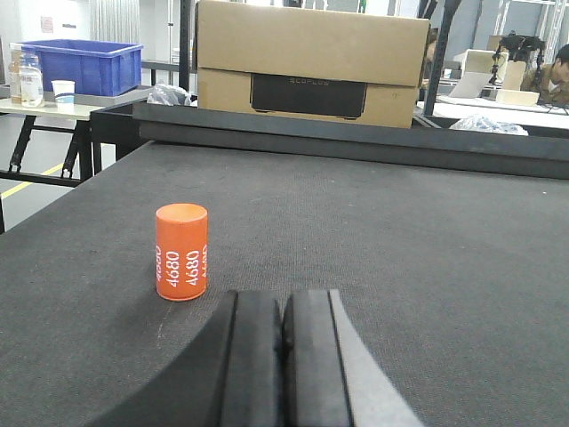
Along whichever side is longest, how long is the orange cylinder (cm)? Tell me briefly.
=> I make the orange cylinder about 8.8cm.
width of the orange cylinder (cm)? Tell me briefly.
=> Looks like 4.4cm.
What depth does the camera see the orange cylinder at (cm)? Tell me briefly.
=> That's 38.3cm.
